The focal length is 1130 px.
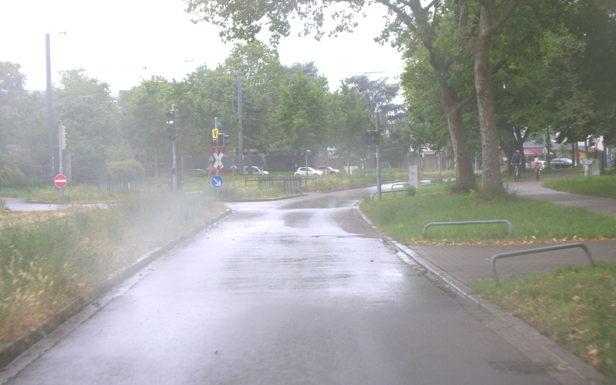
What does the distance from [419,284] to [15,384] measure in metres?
7.48

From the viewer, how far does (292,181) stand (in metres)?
67.1

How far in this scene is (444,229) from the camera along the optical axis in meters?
23.0

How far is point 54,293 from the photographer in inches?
402

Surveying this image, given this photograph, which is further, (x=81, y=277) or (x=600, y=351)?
(x=81, y=277)

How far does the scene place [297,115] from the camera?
70.5m

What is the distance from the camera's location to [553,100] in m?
69.7

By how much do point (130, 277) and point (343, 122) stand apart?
207 feet

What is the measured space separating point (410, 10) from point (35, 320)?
3031cm

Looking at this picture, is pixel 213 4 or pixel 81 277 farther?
pixel 213 4

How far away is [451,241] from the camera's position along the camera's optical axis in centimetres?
2161

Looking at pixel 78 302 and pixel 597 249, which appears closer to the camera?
pixel 78 302

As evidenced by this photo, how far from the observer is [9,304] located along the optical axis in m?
9.18

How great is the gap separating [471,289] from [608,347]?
567cm

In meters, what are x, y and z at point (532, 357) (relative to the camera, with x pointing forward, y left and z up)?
(9.31, -1.84, -1.35)

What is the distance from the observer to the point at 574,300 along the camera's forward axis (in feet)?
39.6

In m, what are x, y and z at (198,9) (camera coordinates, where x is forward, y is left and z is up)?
(36.55, 3.53, 5.86)

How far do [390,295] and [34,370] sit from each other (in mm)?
5772

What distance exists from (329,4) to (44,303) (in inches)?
1213

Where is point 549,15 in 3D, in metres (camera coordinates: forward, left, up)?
(37.71, -8.05, 5.86)

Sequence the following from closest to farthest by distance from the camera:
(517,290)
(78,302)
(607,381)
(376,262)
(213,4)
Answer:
1. (607,381)
2. (78,302)
3. (517,290)
4. (376,262)
5. (213,4)

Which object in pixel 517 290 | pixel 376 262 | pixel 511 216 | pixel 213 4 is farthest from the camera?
pixel 213 4

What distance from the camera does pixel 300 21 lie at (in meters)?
37.5
